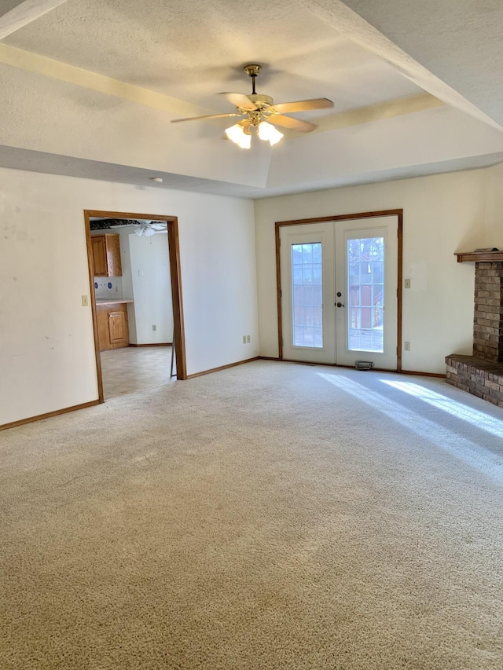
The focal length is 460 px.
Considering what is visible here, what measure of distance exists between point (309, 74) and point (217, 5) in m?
1.25

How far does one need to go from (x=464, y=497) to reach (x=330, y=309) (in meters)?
3.83

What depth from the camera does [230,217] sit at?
6.57 metres

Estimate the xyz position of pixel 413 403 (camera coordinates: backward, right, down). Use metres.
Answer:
(-4.61, 1.61, 0.68)

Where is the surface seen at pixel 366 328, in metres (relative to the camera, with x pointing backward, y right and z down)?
(-6.09, 1.52, -0.08)

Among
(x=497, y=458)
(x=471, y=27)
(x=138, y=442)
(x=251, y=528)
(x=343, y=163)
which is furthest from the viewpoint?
(x=343, y=163)

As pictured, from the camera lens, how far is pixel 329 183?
5.69m

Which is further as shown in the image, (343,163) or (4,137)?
(343,163)

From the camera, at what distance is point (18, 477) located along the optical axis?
3.29 meters

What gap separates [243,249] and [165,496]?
4.52m

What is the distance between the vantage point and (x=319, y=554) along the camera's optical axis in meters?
2.29

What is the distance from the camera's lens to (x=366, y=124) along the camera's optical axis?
4.67 meters

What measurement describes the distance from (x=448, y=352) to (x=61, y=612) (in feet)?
15.9

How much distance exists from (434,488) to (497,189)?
3518mm

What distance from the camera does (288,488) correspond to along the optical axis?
296 centimetres

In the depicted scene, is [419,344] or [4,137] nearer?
[4,137]

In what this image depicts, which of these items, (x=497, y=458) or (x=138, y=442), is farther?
(x=138, y=442)

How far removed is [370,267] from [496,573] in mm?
4332

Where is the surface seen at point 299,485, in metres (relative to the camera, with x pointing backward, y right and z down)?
(-3.01, 0.31, 0.98)

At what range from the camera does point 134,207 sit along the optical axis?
5324mm

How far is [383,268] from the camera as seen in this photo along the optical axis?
5.84m

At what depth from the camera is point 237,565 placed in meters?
2.22

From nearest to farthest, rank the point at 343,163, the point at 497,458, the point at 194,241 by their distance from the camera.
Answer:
the point at 497,458 < the point at 343,163 < the point at 194,241
